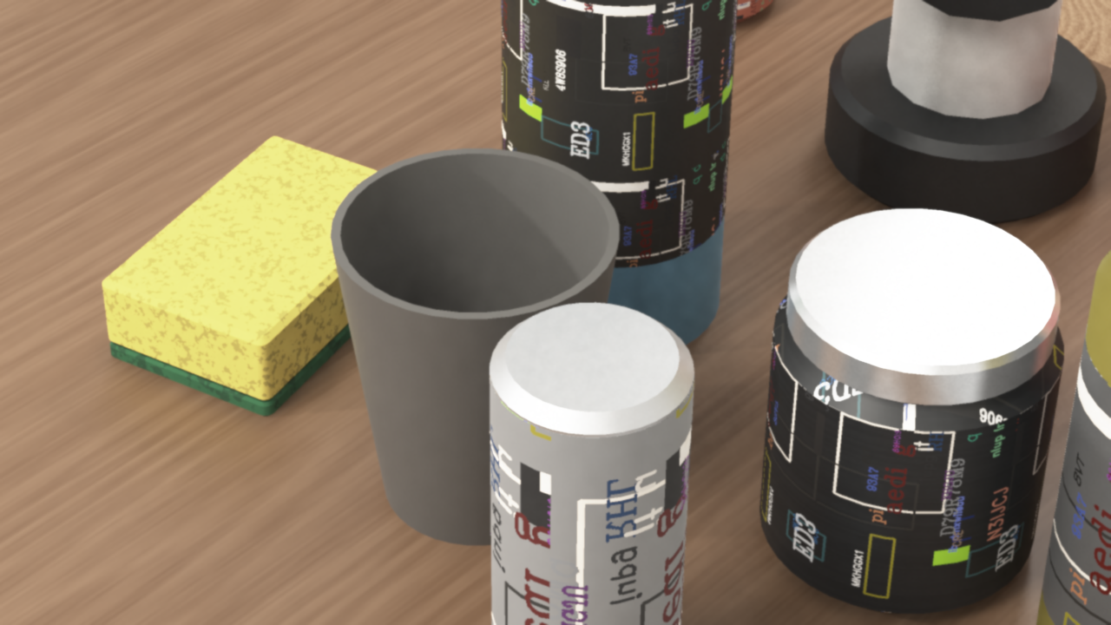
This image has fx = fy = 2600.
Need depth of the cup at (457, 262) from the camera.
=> The depth is 32.4in.
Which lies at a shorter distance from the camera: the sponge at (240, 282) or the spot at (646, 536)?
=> It looks like the spot at (646, 536) is nearer.
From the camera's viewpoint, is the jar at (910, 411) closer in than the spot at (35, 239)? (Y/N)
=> Y
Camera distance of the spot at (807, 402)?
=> It's roughly 29.6in from the lens.
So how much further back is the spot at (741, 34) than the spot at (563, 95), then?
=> 8.9in behind.
